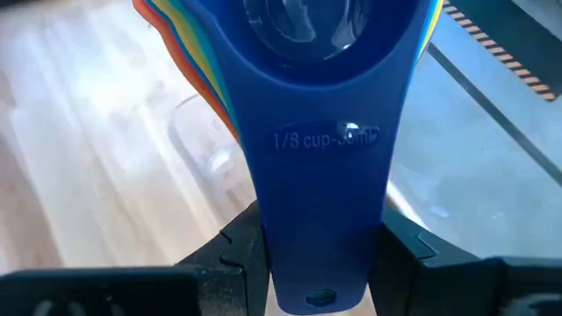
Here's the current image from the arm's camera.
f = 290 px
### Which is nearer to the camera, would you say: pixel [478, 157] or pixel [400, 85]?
pixel [400, 85]

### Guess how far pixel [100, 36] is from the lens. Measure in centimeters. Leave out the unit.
40.4

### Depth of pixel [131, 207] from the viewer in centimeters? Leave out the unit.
31.8

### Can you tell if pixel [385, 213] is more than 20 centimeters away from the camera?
no

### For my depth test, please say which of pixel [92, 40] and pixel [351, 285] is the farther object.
pixel [92, 40]

